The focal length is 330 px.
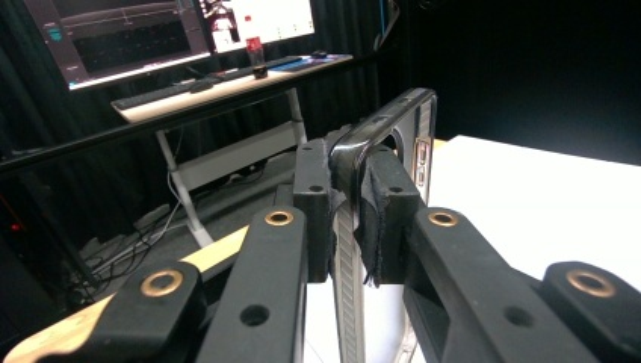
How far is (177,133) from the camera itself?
6.108 ft

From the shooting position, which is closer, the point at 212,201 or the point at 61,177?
the point at 61,177

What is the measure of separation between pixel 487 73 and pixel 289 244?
146.6 centimetres

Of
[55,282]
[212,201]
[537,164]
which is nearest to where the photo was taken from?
[537,164]

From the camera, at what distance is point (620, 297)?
0.056 metres

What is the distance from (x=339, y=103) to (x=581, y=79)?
1.732m

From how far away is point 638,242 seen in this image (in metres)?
0.357

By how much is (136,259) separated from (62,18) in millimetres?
1114

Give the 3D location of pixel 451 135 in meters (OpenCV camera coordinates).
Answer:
(0.627, -0.223, 1.570)

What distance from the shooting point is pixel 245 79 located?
4.752ft

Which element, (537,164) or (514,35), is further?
(514,35)

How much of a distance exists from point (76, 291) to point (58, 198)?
0.540 meters

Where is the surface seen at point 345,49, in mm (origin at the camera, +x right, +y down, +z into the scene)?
(188, -994, 2456)

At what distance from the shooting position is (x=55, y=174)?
163.2 centimetres

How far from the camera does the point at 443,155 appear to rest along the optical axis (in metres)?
0.620

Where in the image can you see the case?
(393, 126)

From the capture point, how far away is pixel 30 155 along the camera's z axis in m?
0.854

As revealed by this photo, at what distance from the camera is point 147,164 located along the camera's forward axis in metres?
1.920
